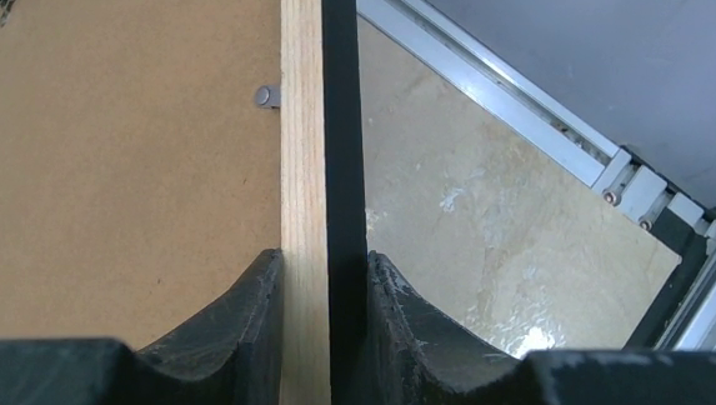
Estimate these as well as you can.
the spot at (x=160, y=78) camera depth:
20.2 centimetres
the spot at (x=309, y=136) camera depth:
14.7 centimetres
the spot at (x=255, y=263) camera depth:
13.1 centimetres
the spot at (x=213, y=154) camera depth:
18.0 centimetres
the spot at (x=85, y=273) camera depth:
20.8 centimetres
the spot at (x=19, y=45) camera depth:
26.9 centimetres
